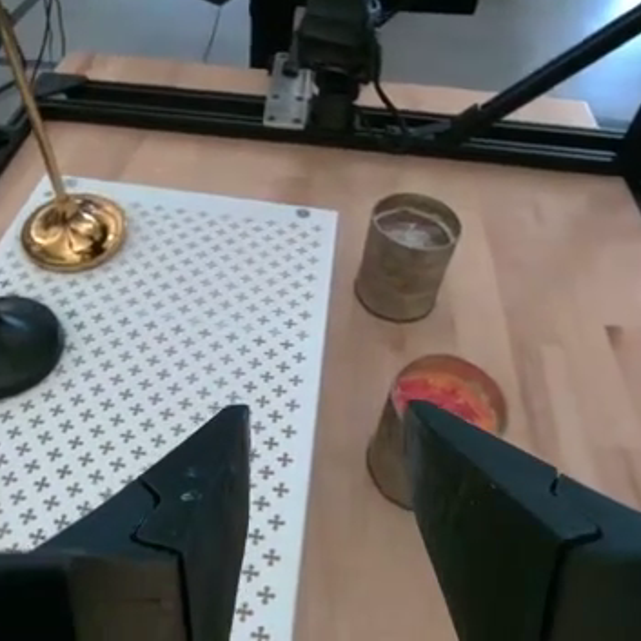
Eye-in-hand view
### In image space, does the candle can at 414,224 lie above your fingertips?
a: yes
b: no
a

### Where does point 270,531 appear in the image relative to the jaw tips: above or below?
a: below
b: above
a

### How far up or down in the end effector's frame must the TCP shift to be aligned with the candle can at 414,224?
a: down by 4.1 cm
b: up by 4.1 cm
a

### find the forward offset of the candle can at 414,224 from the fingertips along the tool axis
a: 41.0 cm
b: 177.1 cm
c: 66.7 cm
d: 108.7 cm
a

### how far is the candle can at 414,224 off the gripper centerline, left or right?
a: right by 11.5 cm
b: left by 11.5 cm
a

